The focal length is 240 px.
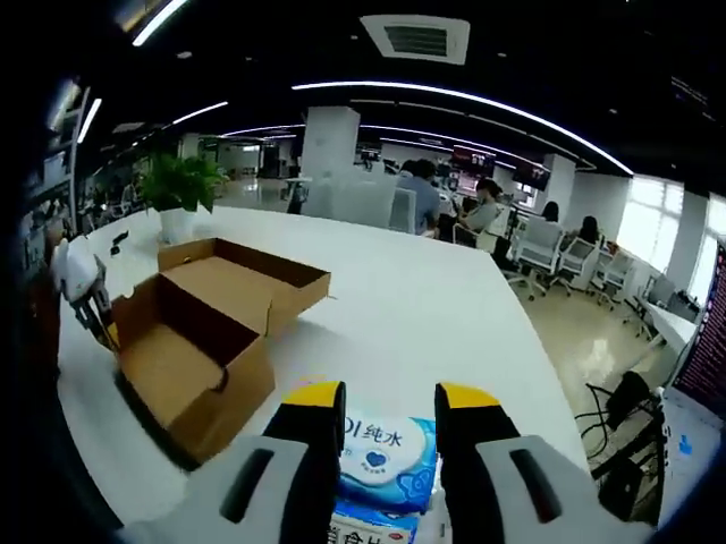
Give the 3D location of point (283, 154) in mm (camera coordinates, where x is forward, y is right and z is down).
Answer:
(4812, -2292, -2911)

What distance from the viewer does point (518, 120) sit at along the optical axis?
3.269 metres

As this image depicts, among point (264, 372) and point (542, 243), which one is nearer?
point (264, 372)

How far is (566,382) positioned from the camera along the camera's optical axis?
1.200 meters

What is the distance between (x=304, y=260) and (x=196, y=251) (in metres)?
0.300

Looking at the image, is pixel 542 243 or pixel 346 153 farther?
pixel 346 153

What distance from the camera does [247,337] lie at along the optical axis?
245mm

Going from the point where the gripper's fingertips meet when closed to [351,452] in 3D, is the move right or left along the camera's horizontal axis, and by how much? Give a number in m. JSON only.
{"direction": "left", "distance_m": 0.035}

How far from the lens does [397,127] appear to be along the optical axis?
4.638m

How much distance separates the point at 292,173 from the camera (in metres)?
4.961

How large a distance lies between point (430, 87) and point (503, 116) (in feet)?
5.726

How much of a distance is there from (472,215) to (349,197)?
157.6cm

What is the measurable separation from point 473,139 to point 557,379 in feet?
18.389

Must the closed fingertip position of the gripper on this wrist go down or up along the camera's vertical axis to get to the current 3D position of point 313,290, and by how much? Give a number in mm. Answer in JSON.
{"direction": "up", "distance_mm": 37}

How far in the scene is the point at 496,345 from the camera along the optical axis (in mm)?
409

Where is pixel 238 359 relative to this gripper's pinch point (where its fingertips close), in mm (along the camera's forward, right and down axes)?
(65, -148, 24)

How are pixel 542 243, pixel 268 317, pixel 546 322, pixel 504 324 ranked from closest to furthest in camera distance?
pixel 268 317 < pixel 504 324 < pixel 546 322 < pixel 542 243

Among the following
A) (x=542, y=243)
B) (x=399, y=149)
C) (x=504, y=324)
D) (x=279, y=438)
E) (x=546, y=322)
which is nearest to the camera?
(x=279, y=438)

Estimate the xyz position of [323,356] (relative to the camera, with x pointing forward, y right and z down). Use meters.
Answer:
(0.339, -0.084, 0.118)

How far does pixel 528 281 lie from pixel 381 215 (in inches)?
90.61

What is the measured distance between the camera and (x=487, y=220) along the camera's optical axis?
227.0 cm

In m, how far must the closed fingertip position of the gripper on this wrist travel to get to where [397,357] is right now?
0.243

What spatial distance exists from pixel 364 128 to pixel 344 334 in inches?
221.31

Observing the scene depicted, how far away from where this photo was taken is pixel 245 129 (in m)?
4.296

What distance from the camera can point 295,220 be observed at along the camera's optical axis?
97.5 cm

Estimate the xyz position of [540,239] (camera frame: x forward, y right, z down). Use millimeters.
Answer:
(2209, 1780, -419)

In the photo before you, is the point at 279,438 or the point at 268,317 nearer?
the point at 279,438
